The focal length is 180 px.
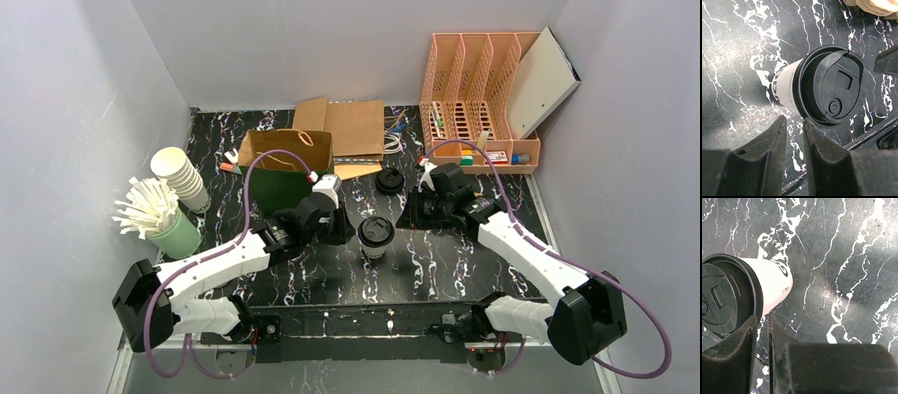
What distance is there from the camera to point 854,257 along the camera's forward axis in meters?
0.229

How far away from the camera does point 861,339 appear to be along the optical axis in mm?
249

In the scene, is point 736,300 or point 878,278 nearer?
point 736,300

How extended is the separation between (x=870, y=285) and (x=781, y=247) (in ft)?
0.425

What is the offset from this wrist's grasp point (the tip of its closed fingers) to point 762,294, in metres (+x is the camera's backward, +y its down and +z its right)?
(-0.016, -0.020, -0.003)

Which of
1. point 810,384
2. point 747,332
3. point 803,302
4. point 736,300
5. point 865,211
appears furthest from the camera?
point 803,302

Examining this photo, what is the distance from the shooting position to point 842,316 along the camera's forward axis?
0.251 metres

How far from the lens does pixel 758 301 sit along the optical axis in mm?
157

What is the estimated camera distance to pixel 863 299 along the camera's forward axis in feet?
0.776

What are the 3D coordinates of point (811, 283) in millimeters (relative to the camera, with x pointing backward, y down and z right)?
(-255, -17, 16)

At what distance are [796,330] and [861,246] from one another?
0.149 m

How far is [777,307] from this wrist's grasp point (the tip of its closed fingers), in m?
0.138

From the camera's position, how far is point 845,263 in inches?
9.21

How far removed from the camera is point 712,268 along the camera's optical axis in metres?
0.150

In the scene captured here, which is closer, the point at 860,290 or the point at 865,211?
the point at 865,211

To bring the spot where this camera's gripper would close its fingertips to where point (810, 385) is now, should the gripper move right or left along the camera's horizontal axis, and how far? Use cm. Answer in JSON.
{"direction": "right", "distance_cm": 3.4}

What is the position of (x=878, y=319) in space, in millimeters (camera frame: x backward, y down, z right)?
(-236, 29, 96)

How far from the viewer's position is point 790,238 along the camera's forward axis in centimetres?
25.1

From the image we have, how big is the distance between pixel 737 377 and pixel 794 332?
0.225 meters

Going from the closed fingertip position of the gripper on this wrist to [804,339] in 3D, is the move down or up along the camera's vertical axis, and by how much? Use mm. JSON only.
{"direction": "down", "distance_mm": 48}

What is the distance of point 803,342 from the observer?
0.283 meters

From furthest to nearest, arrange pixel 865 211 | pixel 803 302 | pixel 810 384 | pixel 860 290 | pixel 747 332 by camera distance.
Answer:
pixel 803 302 → pixel 860 290 → pixel 865 211 → pixel 747 332 → pixel 810 384

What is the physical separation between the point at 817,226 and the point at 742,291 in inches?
5.55

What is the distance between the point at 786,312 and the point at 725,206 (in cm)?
20.0

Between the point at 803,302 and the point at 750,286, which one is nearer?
the point at 750,286

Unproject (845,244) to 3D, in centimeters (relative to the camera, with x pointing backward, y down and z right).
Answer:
(-22.9, -6.3, 5.4)

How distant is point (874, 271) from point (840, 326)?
83mm
